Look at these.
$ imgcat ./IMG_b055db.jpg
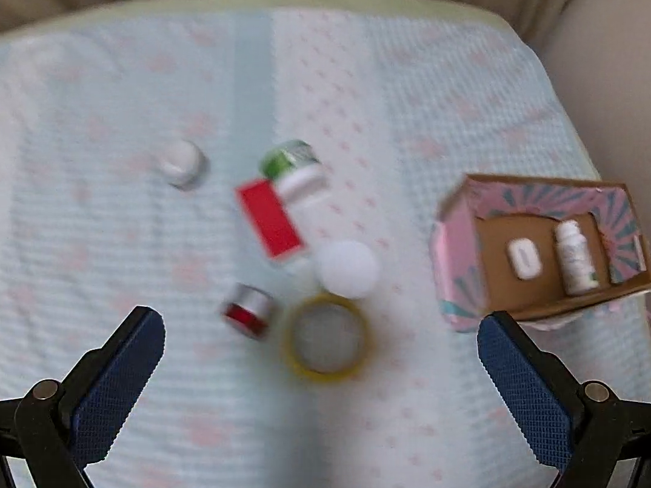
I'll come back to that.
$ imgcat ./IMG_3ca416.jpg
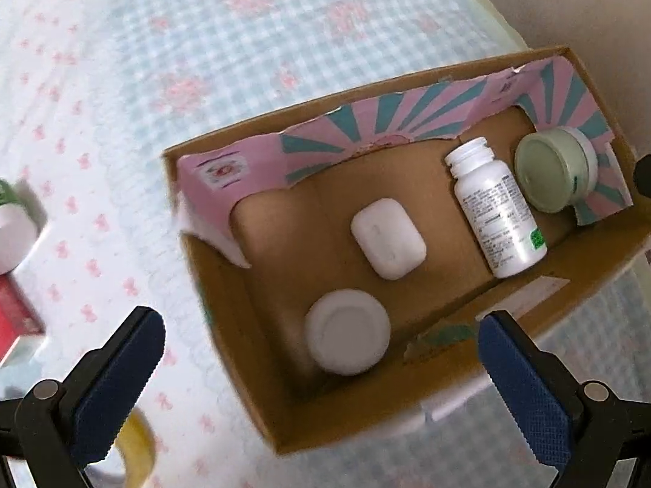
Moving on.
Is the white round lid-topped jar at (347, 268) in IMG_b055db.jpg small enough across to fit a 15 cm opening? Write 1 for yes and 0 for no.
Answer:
1
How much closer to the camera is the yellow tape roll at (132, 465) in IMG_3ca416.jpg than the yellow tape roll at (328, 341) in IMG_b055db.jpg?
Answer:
21.7 cm.
